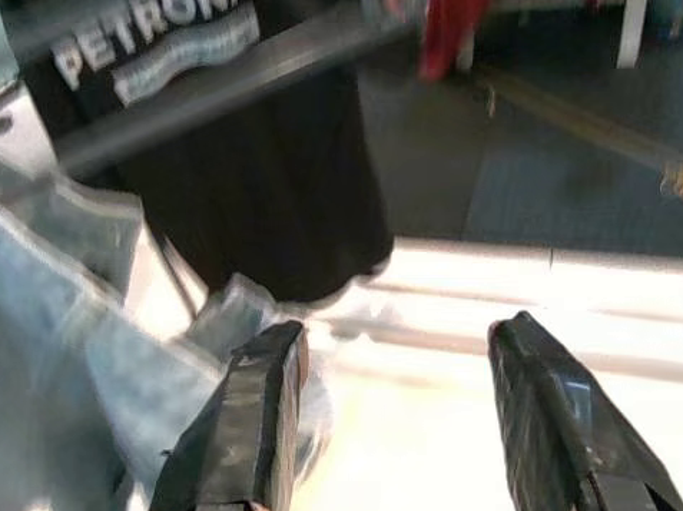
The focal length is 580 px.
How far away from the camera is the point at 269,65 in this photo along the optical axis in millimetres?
642

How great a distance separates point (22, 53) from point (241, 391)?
0.585 m

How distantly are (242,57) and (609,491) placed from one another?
0.626 metres

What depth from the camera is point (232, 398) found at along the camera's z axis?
78 millimetres

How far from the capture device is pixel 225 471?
2.68 inches

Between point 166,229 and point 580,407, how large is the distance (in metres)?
0.713

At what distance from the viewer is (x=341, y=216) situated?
0.827m

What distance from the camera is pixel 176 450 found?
74mm

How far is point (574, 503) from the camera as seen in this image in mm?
68

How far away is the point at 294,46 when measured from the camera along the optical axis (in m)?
0.635

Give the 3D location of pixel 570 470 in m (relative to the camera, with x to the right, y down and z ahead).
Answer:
(0.027, 0.026, 0.068)

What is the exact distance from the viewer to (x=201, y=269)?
79.8 centimetres

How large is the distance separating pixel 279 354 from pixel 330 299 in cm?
83.2

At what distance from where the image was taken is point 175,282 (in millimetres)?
885

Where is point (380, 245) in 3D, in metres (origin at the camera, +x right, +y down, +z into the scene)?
(0.060, -0.016, 0.893)

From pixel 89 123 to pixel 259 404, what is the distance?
61.2 cm

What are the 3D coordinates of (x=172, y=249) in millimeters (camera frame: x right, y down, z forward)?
(-224, -8, 765)
